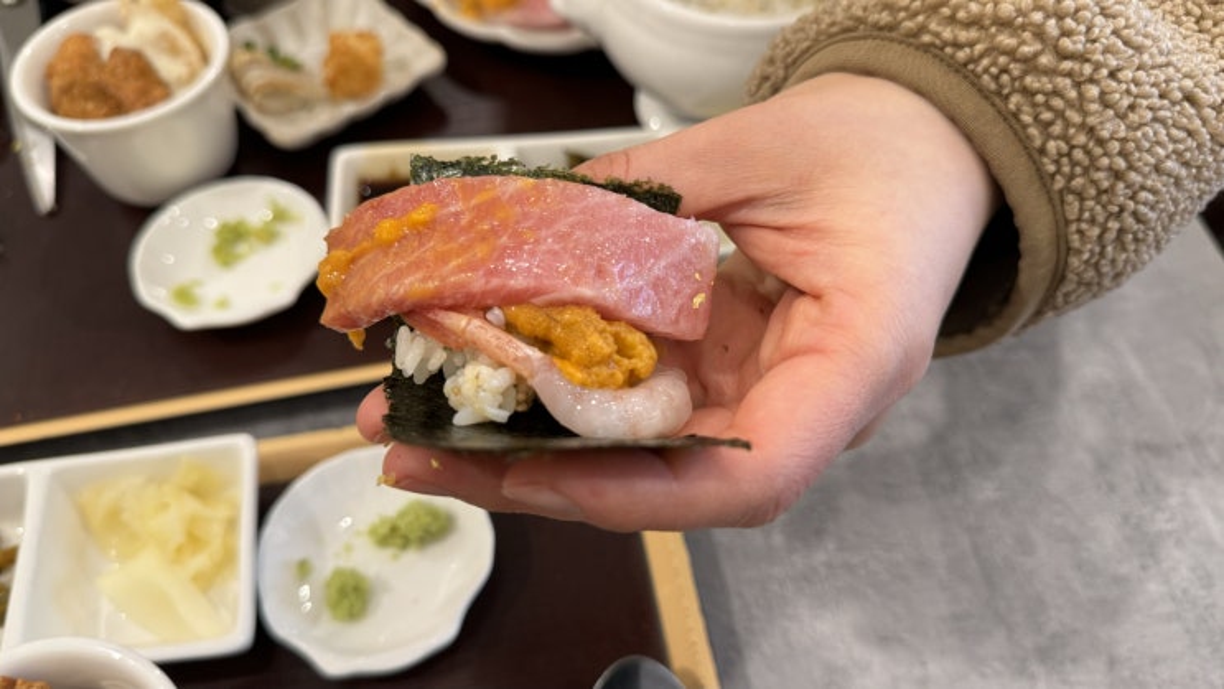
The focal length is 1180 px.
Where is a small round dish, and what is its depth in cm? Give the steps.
Location: (394, 576)
Edges: (261, 539), (470, 602)
Apparent size = sqrt((470 - 261)**2 + (602 - 539)**2) = 218 px
Real size ~ 7.1 cm
Distance = focal length * real size / apparent size = 1180 * 7.1 / 218 = 38.4 cm
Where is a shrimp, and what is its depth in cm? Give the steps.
Location: (562, 393)
Edges: (404, 317), (681, 426)
Apparent size = sqrt((681 - 404)**2 + (426 - 317)**2) = 298 px
Real size ~ 6.9 cm
Distance = focal length * real size / apparent size = 1180 * 6.9 / 298 = 27.3 cm
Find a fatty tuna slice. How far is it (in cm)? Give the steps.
Location: (519, 256)
Edges: (328, 249), (717, 262)
Apparent size = sqrt((717 - 328)**2 + (262 - 249)**2) = 389 px
Real size ~ 9.7 cm
Distance = focal length * real size / apparent size = 1180 * 9.7 / 389 = 29.4 cm
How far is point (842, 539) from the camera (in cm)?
41.0
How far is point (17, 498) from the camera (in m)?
0.384
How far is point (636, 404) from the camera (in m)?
0.276
